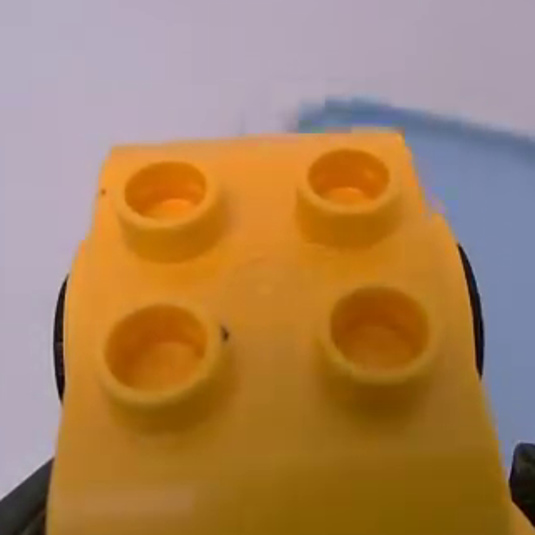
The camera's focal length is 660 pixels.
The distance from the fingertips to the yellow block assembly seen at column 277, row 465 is 0.041 m.
